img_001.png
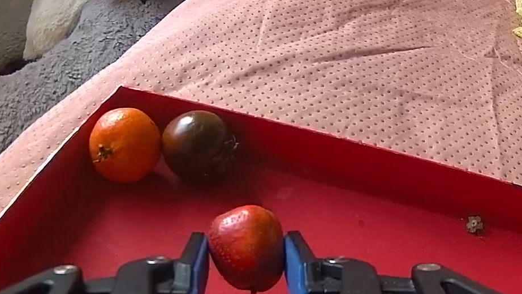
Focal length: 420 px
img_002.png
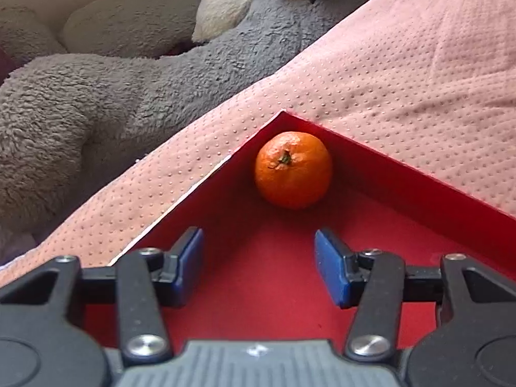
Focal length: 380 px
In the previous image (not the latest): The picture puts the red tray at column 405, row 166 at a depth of 21 cm.
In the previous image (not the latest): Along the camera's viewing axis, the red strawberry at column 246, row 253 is 14 cm out.
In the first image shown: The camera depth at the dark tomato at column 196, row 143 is 22 cm.
